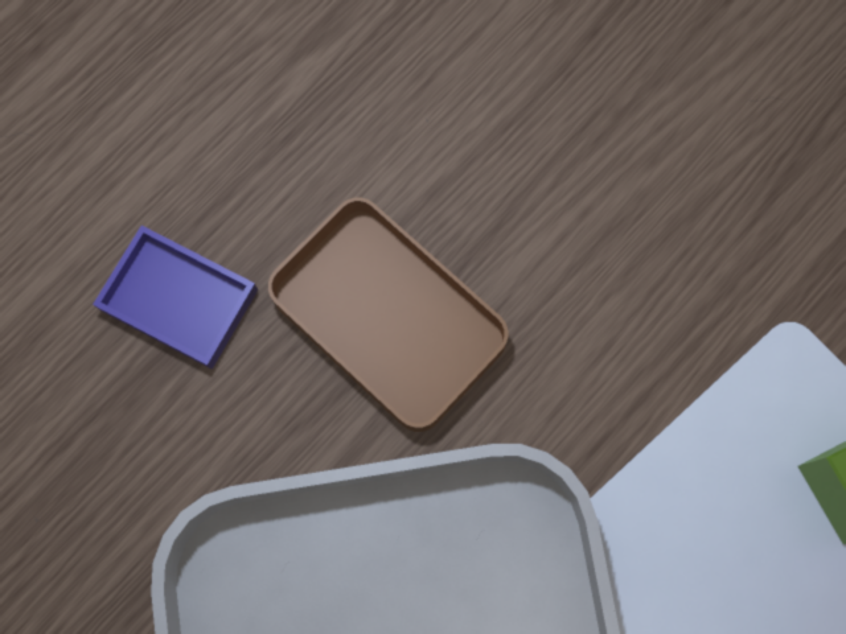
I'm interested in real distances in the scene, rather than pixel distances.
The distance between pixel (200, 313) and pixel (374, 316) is 8.9 cm.
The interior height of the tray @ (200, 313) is 0.9 cm.
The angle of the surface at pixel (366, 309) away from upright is 90 deg.
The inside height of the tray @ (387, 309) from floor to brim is 1.6 cm.
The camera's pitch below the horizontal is 76 deg.
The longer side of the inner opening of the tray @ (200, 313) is 6.1 cm.
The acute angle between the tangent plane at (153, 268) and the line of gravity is 90 deg.
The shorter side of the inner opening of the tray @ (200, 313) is 4.2 cm.
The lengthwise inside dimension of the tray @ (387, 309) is 10.7 cm.
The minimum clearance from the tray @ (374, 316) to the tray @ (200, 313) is 0.8 cm.
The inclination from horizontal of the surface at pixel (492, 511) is 0 deg.
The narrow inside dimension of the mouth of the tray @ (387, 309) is 6.8 cm.
